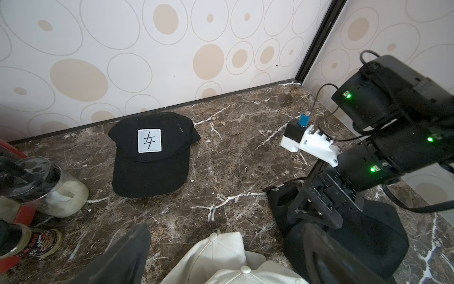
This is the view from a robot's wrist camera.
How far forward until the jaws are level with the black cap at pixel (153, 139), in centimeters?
Around 26.1 cm
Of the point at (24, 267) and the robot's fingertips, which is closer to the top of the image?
The robot's fingertips
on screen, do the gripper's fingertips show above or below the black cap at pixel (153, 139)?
Below
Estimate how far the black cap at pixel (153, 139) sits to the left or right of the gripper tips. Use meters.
Left by 0.162 m
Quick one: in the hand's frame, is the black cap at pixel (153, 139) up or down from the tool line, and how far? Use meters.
Down by 0.071 m
